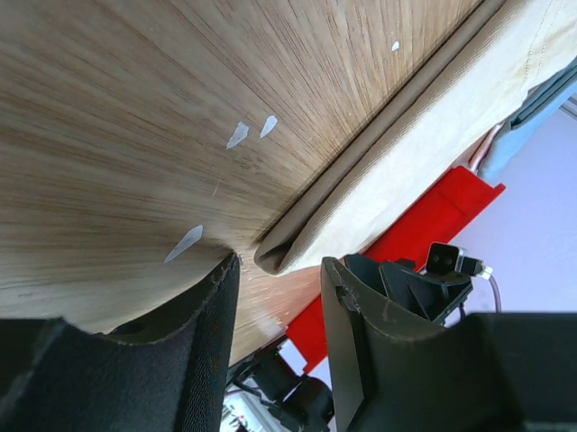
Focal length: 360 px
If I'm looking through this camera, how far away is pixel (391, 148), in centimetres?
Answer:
14.5 centimetres.
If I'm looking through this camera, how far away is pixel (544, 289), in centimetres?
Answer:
74.3 centimetres.
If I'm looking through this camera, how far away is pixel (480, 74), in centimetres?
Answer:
15.3 centimetres.
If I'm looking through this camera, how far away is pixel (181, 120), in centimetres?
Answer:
7.1 centimetres.
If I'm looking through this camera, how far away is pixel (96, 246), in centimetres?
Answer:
8.1 centimetres.
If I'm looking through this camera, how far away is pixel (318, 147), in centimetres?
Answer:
13.0 centimetres.
